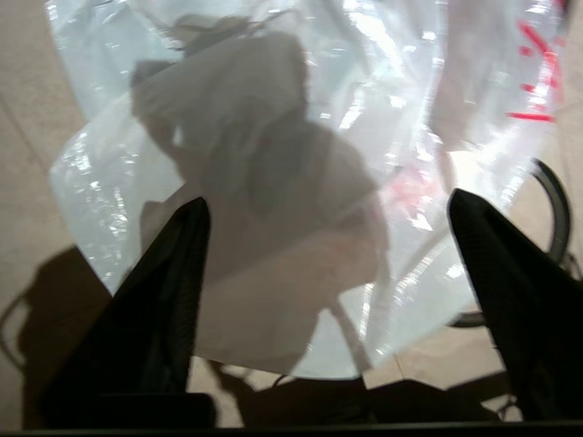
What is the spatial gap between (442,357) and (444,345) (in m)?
0.020

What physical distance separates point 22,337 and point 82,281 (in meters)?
0.117

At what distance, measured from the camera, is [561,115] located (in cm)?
50.1

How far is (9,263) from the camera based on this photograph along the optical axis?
19.39 inches

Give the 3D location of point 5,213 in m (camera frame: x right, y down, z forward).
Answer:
(-0.343, -0.006, 0.475)

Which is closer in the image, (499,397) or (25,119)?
(25,119)

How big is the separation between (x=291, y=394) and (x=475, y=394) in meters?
0.289

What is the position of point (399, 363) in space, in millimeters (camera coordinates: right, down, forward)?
(160, 216, 587)

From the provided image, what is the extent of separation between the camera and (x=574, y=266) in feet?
1.845

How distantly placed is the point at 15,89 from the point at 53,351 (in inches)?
13.26

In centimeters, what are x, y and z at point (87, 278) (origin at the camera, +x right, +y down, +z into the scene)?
(-26.4, 7.8, 51.0)

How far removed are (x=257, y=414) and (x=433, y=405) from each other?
27.3 cm

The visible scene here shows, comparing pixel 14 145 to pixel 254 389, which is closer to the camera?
pixel 14 145

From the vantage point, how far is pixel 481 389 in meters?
0.610

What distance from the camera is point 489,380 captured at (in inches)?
23.89

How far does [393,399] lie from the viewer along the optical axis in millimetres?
603

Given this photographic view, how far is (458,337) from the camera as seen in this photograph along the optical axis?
22.85 inches

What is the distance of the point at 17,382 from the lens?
54.2cm

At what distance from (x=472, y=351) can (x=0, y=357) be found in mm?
661

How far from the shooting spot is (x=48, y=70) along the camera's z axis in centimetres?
43.1

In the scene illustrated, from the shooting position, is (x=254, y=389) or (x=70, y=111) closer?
(x=70, y=111)
